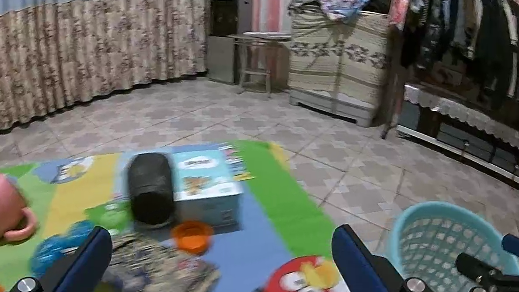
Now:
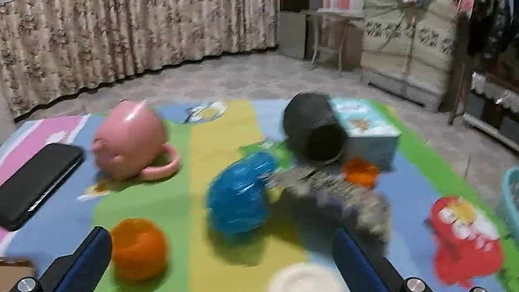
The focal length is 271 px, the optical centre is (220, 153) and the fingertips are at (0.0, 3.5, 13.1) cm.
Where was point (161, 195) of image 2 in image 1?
[12, 257]
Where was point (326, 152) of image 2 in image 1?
[153, 217]
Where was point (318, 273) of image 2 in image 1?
out of view
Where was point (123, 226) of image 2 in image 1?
out of view
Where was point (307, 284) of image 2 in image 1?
out of view
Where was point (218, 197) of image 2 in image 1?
[32, 267]
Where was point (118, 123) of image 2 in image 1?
out of view
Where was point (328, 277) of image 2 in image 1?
out of view
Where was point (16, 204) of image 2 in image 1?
out of view
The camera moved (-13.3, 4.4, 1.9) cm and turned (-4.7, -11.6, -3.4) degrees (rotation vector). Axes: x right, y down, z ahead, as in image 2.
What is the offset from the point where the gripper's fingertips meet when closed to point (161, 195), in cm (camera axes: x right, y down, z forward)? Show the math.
In image 1: (12, 257)
Lens distortion: too large to triangulate
Depth ≈ 27.0 cm
Right of the camera = (x - centre x) * depth / focal length = (161 - 220) * 27.0 / 271 = -5.9 cm
Down from the camera = (y - centre y) * depth / focal length = (195 - 153) * 27.0 / 271 = 4.2 cm
Offset = (right, down, depth) - fingertips = (-5.9, 4.2, 27.0) - (0.0, 3.5, 13.1) = (-5.9, 0.7, 13.9) cm
Is that point where the fingertips would close? no
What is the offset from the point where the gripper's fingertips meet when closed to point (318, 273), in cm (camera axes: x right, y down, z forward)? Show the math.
In image 1: out of view, so can't triangulate
Depth ≈ 17.0 cm
Right of the camera ≈ 7.0 cm
Down from the camera ≈ 8.5 cm
Offset = (right, down, depth) - fingertips = (7.0, 8.5, 17.0) - (0.0, 3.5, 13.1) = (7.0, 5.0, 3.9) cm
Is that point where the fingertips would close? no
